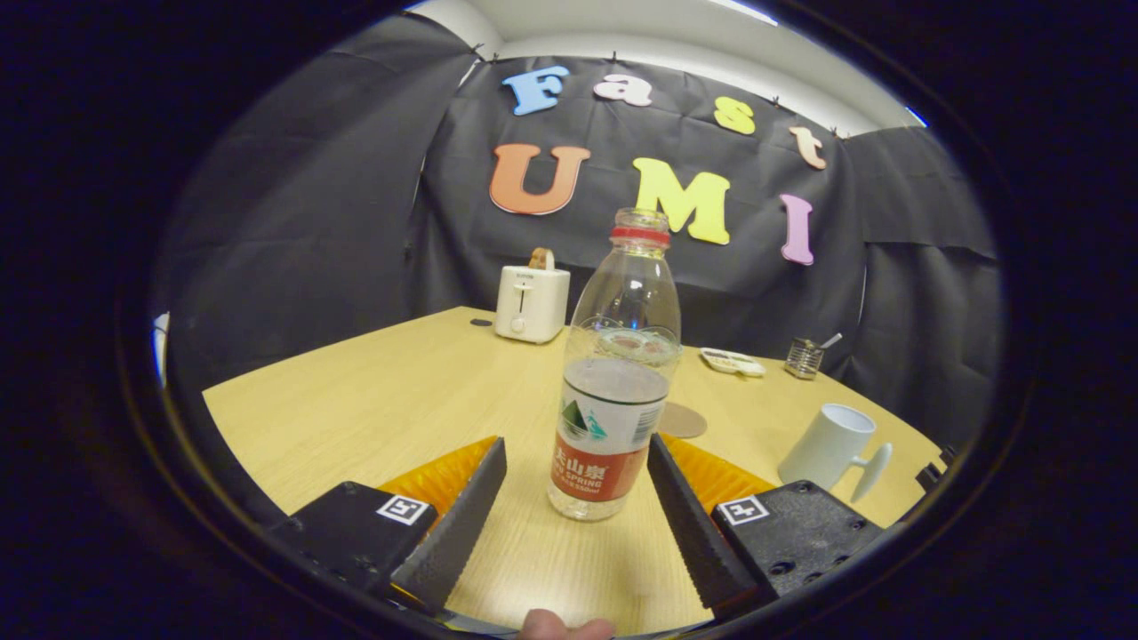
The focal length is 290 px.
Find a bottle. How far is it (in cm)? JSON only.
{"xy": [622, 345], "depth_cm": 13.4}
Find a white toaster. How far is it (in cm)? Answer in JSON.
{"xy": [531, 287], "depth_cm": 59.6}
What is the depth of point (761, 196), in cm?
77.8
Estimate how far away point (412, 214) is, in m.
0.782
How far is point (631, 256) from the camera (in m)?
0.141
